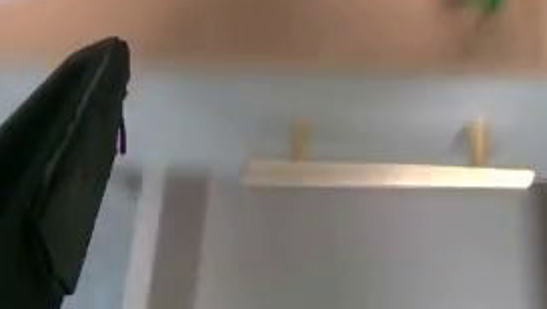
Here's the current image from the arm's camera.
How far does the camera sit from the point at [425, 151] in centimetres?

Roughly 34.2 centimeters

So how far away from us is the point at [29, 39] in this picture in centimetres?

Roughly 22.9 centimeters

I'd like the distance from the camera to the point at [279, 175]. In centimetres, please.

Roughly 34.5 centimeters

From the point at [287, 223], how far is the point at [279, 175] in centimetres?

Roughly 28.3 centimeters

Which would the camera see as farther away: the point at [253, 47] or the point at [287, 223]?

The point at [287, 223]

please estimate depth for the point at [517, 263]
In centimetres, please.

Roughly 58.2 centimeters

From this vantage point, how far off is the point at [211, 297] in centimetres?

Roughly 61.1 centimeters

